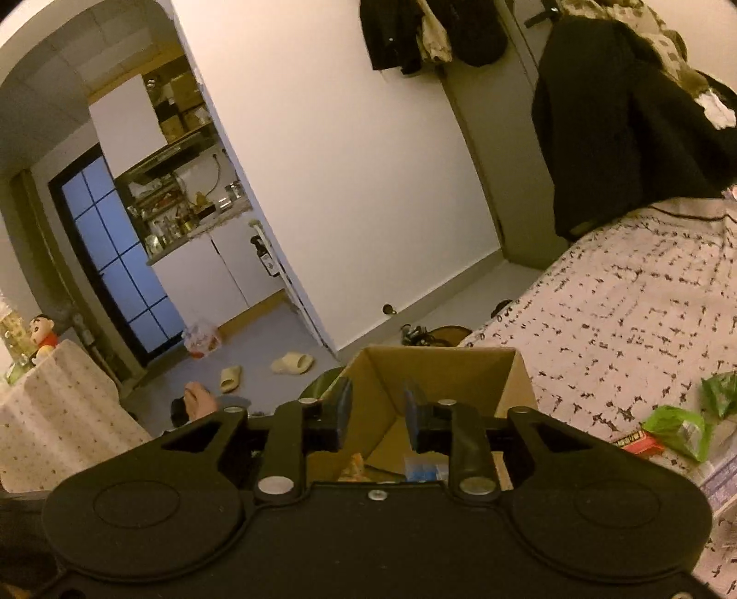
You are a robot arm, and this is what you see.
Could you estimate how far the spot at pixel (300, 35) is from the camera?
About 993mm.
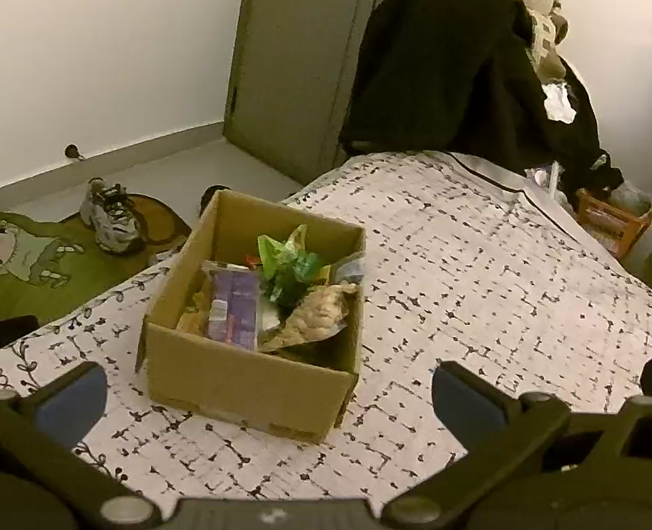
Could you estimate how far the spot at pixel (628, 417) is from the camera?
About 79mm.
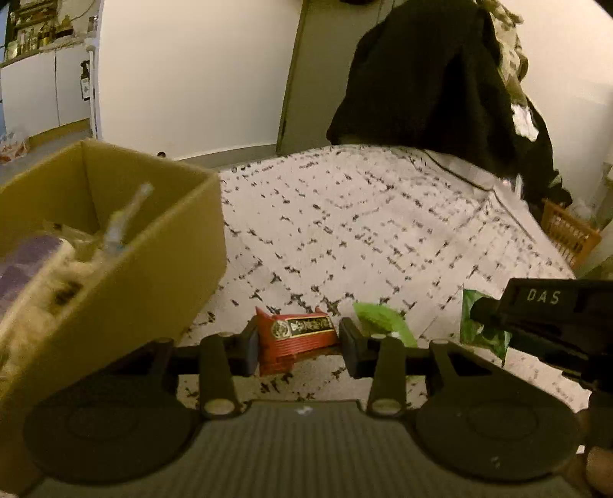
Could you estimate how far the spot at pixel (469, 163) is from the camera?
About 408mm.
